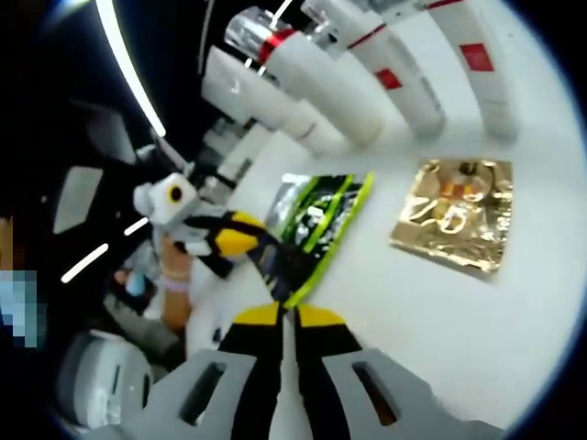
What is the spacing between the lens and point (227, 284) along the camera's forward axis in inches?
7.71
